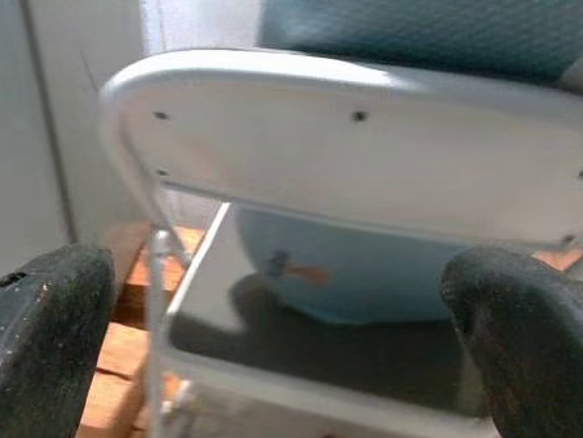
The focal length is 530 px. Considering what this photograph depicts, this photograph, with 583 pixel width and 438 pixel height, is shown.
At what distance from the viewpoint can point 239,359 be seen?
571mm

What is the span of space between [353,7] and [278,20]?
51 mm

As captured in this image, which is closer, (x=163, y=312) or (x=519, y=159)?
(x=519, y=159)

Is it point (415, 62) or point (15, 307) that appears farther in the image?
point (415, 62)

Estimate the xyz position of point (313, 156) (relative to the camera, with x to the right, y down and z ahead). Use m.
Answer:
(0.014, -0.043, 0.371)

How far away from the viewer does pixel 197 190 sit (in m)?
0.458

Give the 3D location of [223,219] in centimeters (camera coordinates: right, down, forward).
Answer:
(-9.3, 0.1, 71.4)

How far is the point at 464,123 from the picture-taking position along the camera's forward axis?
323 mm

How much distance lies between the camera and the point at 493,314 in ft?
0.291

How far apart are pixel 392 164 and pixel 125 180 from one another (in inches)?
9.48

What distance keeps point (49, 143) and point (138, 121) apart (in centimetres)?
30.2

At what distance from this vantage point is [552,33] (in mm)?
299

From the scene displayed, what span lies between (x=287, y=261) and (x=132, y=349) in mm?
408

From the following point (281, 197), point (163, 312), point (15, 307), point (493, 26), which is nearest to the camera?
point (15, 307)

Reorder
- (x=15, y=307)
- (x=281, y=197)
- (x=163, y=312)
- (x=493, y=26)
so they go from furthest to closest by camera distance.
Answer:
(x=163, y=312) → (x=281, y=197) → (x=493, y=26) → (x=15, y=307)

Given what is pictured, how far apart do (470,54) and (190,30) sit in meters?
0.692

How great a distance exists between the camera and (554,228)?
407mm

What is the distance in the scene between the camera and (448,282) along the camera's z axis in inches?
4.18

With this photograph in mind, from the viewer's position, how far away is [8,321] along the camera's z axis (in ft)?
0.209

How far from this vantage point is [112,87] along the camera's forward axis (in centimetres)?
37.2

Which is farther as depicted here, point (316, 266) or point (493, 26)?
point (316, 266)

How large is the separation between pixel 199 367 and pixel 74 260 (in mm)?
508

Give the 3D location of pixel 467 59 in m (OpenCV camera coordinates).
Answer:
(0.101, -0.092, 0.319)
